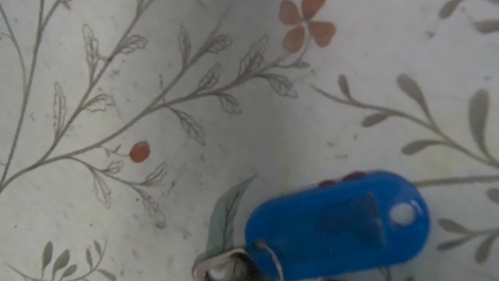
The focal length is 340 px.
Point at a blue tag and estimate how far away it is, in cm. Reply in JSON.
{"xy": [350, 225], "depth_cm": 8.9}
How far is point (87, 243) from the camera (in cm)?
11.8
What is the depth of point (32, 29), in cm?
11.0
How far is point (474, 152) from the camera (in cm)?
7.9
